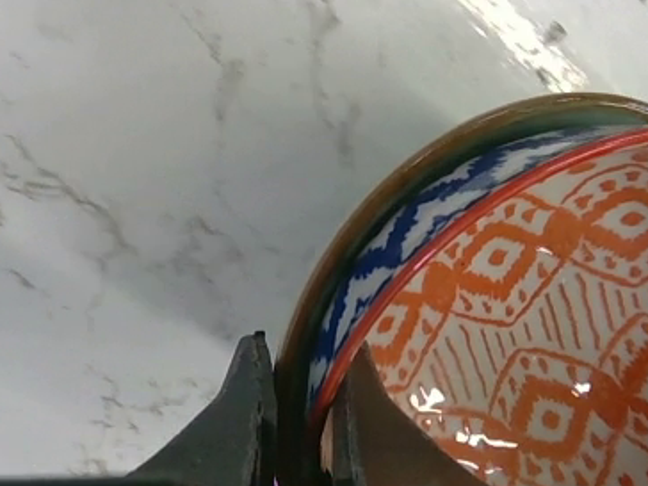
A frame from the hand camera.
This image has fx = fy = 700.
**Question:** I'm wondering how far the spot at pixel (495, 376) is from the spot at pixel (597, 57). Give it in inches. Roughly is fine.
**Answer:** 4 in

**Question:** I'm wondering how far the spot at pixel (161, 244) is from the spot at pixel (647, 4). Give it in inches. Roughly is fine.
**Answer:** 6 in

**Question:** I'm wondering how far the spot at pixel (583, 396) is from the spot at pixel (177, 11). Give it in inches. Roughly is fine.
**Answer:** 5 in

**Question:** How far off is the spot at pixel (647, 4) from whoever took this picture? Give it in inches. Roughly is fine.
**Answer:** 8 in

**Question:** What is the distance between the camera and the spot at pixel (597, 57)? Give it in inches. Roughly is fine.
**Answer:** 8 in

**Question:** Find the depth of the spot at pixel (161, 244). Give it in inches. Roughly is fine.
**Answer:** 7 in

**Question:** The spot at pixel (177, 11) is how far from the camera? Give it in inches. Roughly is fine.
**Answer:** 7 in

